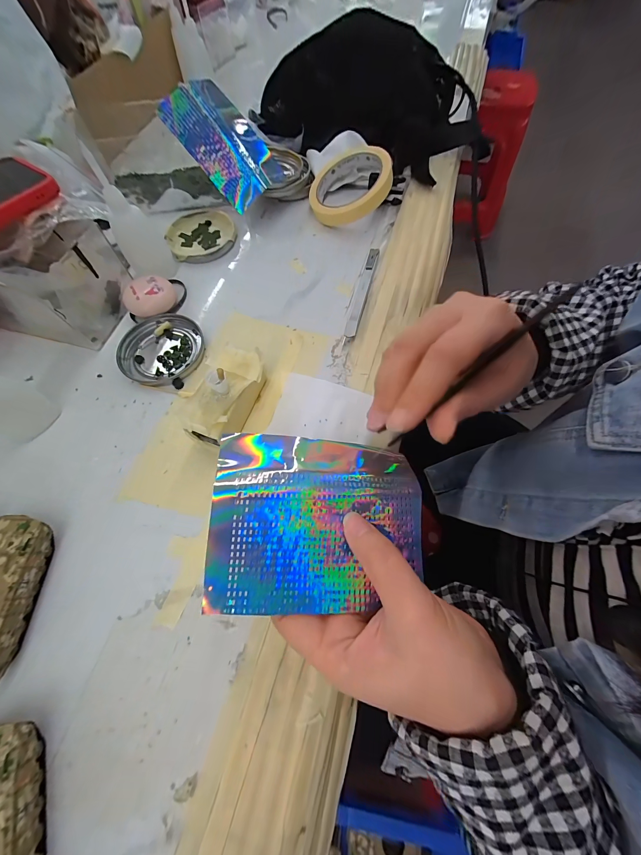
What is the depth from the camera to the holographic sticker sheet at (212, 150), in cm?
31.7
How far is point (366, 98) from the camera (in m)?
0.340
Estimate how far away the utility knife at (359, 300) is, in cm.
30.3
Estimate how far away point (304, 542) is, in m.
0.154
